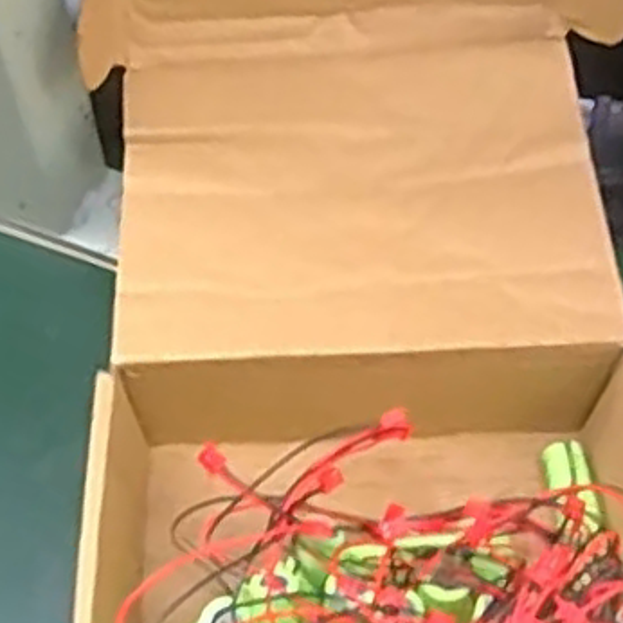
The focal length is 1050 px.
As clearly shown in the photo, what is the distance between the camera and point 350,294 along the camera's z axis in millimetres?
343

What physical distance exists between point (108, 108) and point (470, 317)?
0.503ft

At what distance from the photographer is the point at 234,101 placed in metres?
0.391

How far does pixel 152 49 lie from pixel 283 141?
5.9cm

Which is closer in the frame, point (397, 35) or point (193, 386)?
point (193, 386)

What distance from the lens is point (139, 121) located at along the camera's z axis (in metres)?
0.379

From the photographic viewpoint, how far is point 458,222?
0.362 m

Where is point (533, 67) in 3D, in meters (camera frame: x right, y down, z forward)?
(0.079, -0.087, 0.387)

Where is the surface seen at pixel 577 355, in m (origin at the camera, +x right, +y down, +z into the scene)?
(0.081, 0.014, 0.331)

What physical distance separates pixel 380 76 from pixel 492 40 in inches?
1.65

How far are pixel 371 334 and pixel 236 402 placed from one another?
0.048m

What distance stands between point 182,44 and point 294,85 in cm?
4.4

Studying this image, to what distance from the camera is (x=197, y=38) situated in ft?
1.275

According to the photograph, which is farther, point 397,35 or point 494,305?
point 397,35

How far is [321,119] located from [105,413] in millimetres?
142

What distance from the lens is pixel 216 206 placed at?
14.33 inches

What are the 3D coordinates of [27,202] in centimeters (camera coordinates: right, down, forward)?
(-11.1, -4.2, 40.5)

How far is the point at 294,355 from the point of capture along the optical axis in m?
0.326

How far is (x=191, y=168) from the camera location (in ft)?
1.223

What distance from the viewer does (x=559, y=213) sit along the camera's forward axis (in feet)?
1.174
